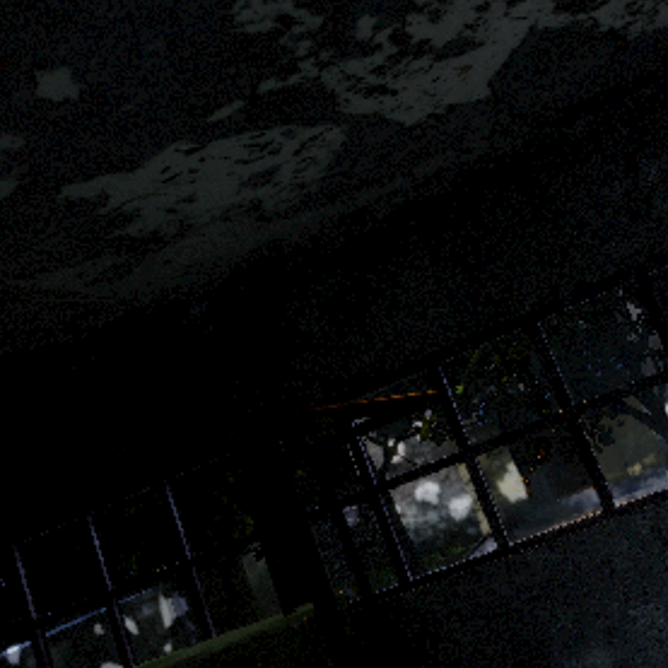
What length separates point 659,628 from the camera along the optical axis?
8088mm

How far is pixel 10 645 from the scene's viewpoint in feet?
70.5

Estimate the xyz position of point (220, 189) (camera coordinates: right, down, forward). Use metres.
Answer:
(-0.99, -1.33, 7.15)

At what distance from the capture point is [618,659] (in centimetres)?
825

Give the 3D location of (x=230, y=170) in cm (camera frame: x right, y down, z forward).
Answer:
(-86, -144, 683)

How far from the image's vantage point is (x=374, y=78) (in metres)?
6.07

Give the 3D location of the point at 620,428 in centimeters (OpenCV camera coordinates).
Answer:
(1140, 367, 2940)

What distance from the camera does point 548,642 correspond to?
856 cm

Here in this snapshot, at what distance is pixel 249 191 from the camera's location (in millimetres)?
7420

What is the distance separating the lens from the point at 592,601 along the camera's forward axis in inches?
330

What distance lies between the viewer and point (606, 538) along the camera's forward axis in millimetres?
8330

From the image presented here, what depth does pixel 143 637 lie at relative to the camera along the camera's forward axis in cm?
2030
